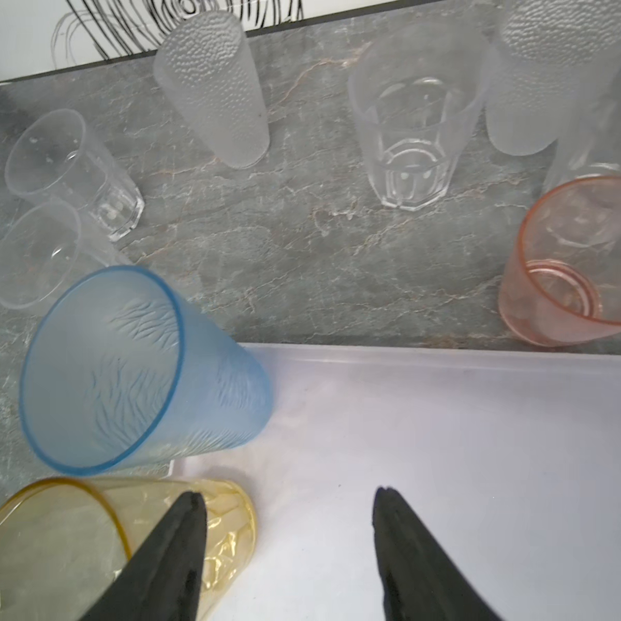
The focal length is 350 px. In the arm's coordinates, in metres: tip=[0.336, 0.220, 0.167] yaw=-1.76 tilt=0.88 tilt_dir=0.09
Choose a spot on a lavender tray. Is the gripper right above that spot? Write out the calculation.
Lavender tray: at (500, 457)
Where the gripper would land: (357, 473)
Gap right in the picture ≈ 0.087 m
Gap up in the picture ≈ 0.009 m
Picture right, in the arm's axes = (cos(yaw), sin(yaw)) = (cos(-1.76), sin(-1.76)) = (-0.188, -0.982)
Picture up, in the arm's axes = (-sin(yaw), cos(yaw)) = (0.982, -0.188)
Move = gap right * picture right + gap up * picture up = 0.087 * (-0.188, -0.982) + 0.009 * (0.982, -0.188) = (-0.008, -0.087) m
Target = tip + move = (0.336, 0.220) + (-0.008, -0.087) = (0.328, 0.133) m
Distance to move = sqrt((-0.008)^2 + (-0.087)^2) = 0.087 m
Lined up (within 0.02 m)? 0.087 >= 0.02, so no
